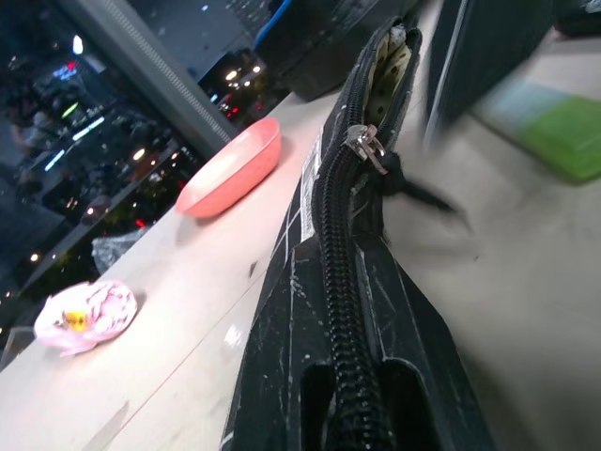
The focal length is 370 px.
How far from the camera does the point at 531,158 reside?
15.6cm

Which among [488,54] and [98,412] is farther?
[98,412]

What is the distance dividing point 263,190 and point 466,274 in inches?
10.69

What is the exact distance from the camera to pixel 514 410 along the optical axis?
0.092 meters

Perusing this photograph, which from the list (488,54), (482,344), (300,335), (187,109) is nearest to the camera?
(300,335)

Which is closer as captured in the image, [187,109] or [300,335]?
[300,335]

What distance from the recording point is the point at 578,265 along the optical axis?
11.0 centimetres

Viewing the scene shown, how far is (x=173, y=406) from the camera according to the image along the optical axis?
199mm

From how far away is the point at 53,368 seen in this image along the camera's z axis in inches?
14.97

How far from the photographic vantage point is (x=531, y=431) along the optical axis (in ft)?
0.284

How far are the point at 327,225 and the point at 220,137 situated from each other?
0.763m

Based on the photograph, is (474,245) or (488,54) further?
(474,245)

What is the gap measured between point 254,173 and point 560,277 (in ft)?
1.012

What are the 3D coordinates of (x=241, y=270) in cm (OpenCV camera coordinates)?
(-4.0, 3.1, 27.0)

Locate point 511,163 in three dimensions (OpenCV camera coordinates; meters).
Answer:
(0.094, -0.028, 0.162)

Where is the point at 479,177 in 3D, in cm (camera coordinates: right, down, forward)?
(8.4, -2.3, 16.9)

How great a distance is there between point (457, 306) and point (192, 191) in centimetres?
38.2

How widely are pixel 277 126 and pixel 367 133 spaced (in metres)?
0.345

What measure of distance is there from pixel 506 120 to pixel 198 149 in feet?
2.436

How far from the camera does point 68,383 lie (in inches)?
12.73

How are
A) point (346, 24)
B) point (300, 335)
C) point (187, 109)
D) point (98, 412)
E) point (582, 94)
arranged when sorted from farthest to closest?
point (187, 109)
point (346, 24)
point (98, 412)
point (582, 94)
point (300, 335)

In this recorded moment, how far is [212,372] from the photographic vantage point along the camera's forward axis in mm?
198

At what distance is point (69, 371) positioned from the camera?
0.346m
